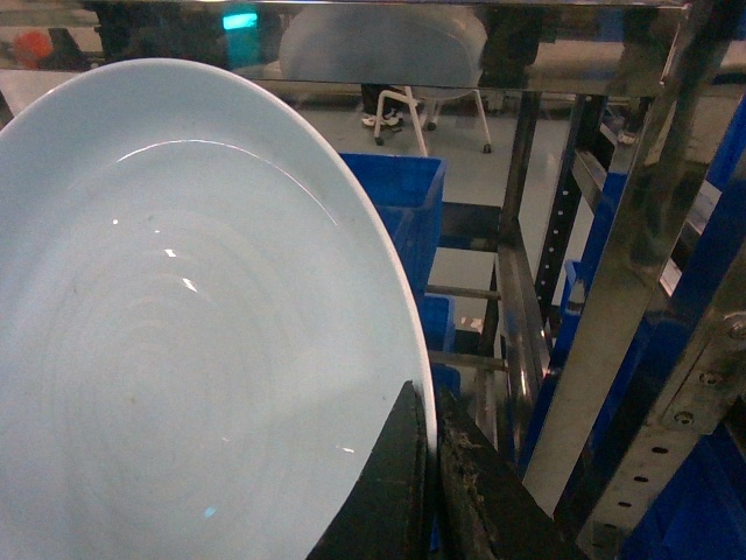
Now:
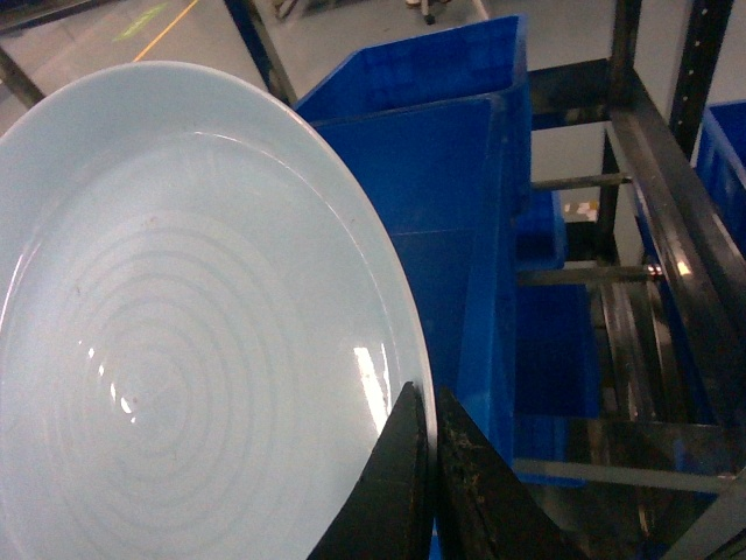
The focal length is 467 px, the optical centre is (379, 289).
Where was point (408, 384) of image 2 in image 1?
on the gripper
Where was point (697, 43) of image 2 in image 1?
[560, 213]
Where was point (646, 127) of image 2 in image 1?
[519, 262]
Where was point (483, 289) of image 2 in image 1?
hidden
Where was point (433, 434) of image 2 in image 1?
on the gripper
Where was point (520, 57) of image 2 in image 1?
[435, 189]
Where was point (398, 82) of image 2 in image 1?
hidden
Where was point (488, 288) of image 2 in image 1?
hidden
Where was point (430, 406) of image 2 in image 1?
on the gripper
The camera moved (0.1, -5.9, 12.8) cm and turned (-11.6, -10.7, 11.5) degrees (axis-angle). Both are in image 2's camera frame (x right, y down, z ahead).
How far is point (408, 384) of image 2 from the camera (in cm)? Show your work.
Same point in image 1: it moves with the camera, so can't triangulate
Depth by eye ≈ 8.9 cm
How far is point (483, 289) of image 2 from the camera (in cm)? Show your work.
Same point in image 1: hidden, so can't triangulate
Depth by eye ≈ 26.1 cm
